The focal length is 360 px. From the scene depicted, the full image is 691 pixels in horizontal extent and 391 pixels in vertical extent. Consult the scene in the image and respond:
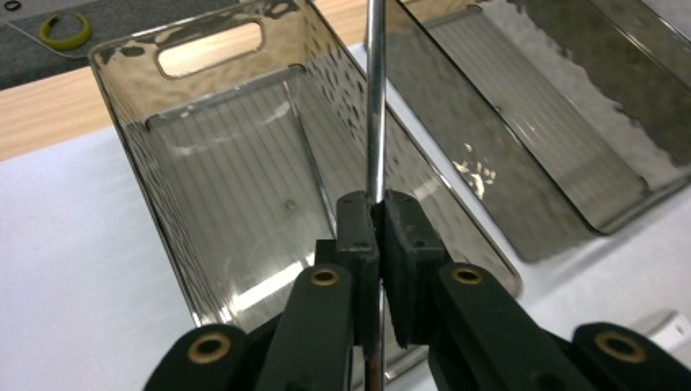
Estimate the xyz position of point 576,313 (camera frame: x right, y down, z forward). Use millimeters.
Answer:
(170, 87, 258)

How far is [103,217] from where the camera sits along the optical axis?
0.849 ft

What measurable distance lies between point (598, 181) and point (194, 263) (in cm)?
33.1

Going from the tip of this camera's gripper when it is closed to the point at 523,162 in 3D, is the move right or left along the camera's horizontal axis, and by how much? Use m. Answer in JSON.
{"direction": "right", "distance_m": 0.105}

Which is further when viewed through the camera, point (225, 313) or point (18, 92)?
point (18, 92)

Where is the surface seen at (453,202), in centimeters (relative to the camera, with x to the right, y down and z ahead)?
(6.4, 0.4, 20.8)

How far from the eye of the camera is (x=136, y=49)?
244mm

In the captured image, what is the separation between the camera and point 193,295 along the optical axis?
178mm

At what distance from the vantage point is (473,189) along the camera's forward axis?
0.286 meters

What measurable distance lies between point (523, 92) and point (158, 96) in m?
0.331

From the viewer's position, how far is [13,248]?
0.244 metres

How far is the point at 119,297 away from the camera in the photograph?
237 millimetres

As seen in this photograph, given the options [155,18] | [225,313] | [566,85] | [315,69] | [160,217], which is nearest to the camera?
[160,217]

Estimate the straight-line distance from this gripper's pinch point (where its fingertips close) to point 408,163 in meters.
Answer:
0.129

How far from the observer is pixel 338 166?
0.952 ft

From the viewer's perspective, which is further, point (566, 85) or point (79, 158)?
point (566, 85)

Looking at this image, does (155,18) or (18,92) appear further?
(155,18)

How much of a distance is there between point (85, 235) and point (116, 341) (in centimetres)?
8.1

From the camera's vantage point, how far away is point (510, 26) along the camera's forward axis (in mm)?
365

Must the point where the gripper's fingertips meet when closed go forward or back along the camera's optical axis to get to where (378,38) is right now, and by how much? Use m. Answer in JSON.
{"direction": "back", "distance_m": 0.027}

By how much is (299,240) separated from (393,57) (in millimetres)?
179

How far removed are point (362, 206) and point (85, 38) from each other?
1578 mm

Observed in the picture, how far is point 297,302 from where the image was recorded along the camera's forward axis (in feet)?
0.211

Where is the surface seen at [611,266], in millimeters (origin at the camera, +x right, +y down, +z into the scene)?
(210, 55, 276)

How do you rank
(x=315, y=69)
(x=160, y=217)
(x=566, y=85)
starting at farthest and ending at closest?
(x=566, y=85)
(x=315, y=69)
(x=160, y=217)

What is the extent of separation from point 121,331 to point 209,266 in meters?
0.066

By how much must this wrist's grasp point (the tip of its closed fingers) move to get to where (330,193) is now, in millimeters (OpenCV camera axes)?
(-22, -10, 166)
